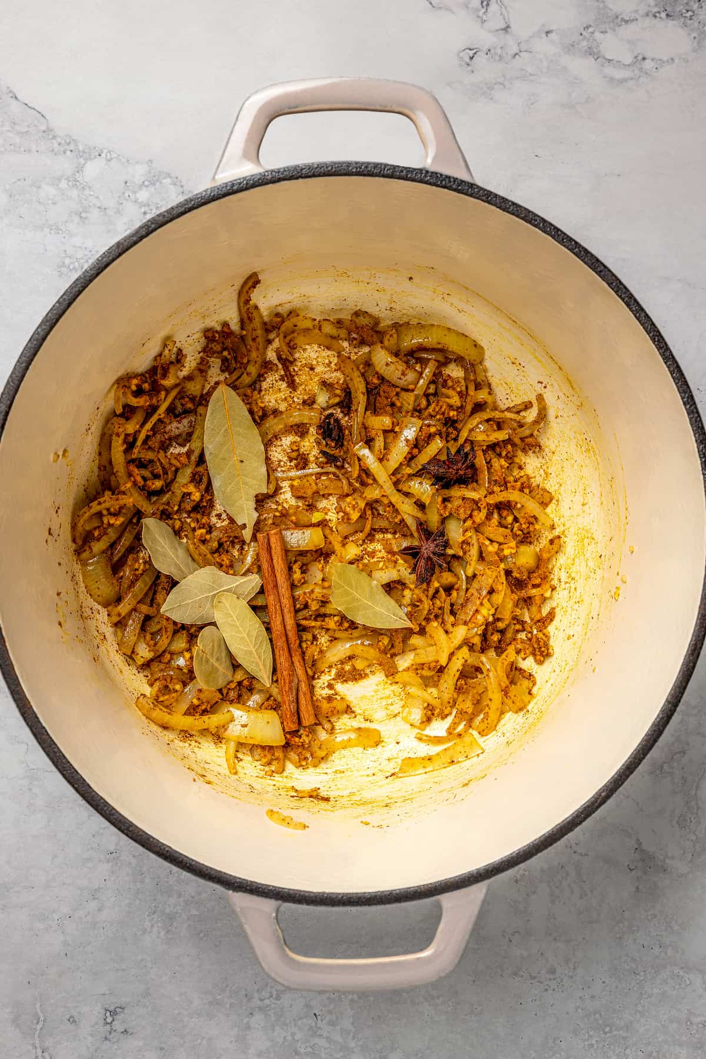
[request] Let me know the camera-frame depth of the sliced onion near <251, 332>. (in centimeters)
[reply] 43 cm from the camera.
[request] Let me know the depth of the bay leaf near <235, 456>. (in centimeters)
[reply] 42 cm from the camera.
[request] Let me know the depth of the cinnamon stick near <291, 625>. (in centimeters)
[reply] 42 cm from the camera.
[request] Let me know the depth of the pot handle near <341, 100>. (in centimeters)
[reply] 35 cm from the camera.
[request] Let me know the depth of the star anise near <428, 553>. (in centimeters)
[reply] 43 cm from the camera.
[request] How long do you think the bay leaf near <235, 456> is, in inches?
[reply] around 3 in
